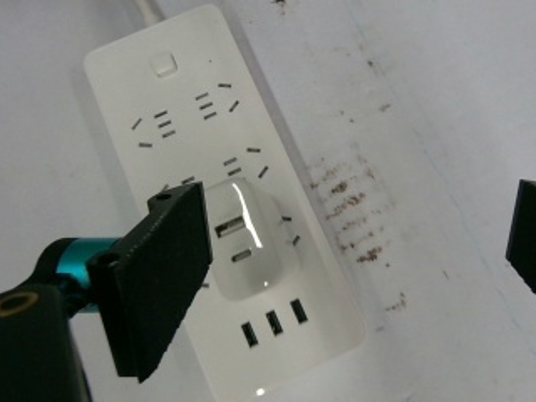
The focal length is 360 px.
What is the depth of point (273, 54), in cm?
24.0
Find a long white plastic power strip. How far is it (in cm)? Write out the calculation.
Pixel: (275, 320)
Opposite edges: (147, 29), (295, 374)
Span in pixels = sqrt((295 - 147)**2 + (374 - 29)**2) = 375 px
Real span ~ 21.0 cm
Depth = focal length * real span / span in pixels = 360 * 21.0 / 375 = 20.2 cm
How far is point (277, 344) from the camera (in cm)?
18.6
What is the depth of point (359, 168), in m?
0.229
